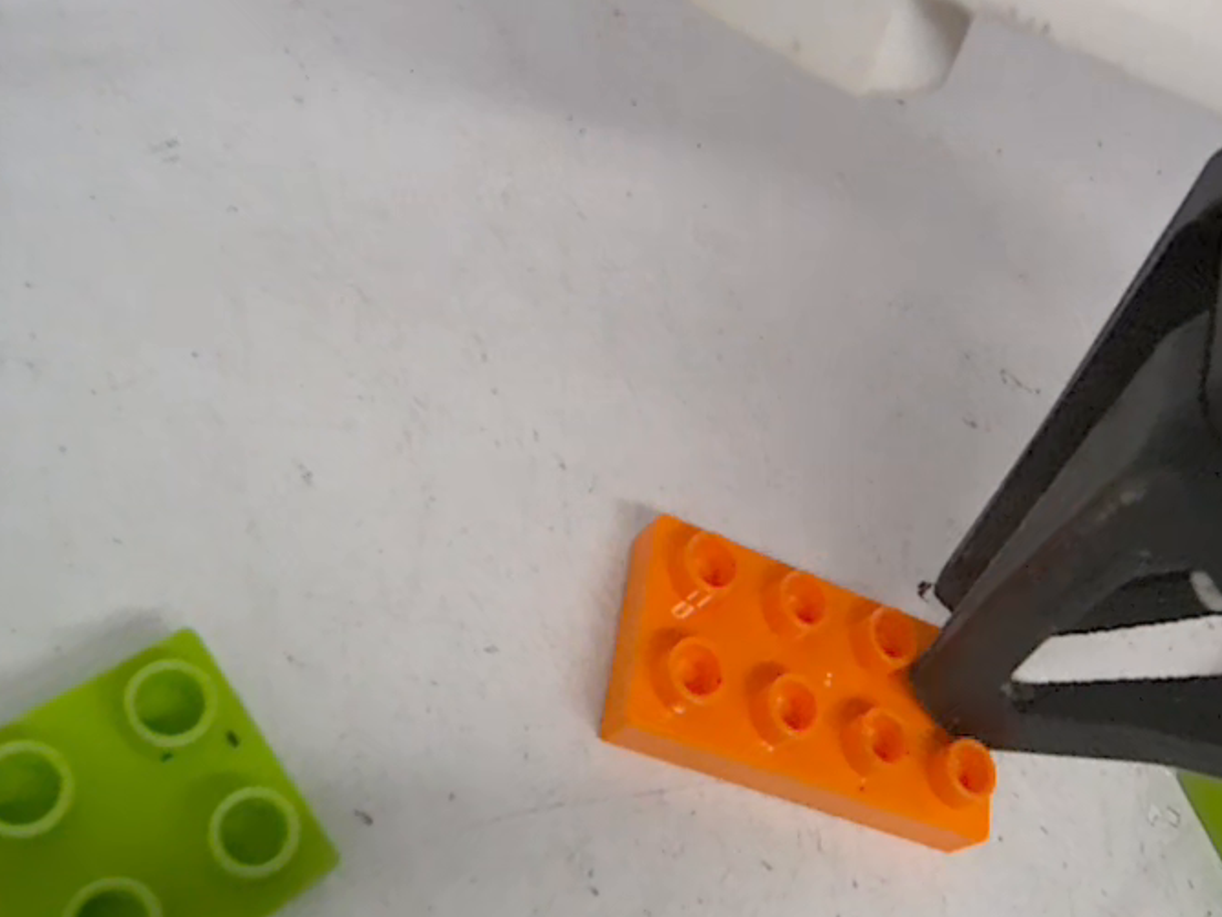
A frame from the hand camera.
> Width across the orange brick at pixel (761, 663), please. Use a full sentence.
From the image, the width of the orange brick at pixel (761, 663) is estimated at 1.3 inches.
